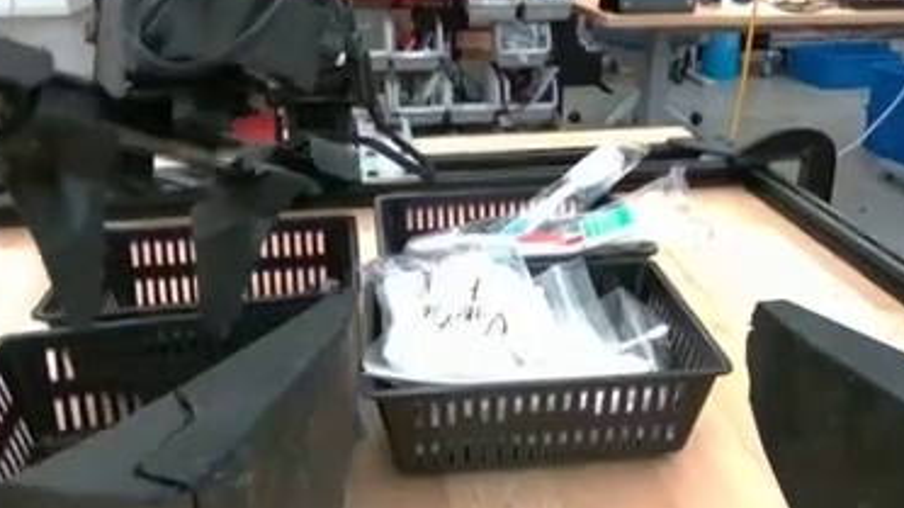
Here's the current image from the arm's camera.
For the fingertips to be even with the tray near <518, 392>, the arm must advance 176 mm.
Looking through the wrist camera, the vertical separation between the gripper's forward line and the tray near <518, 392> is 135 mm down.
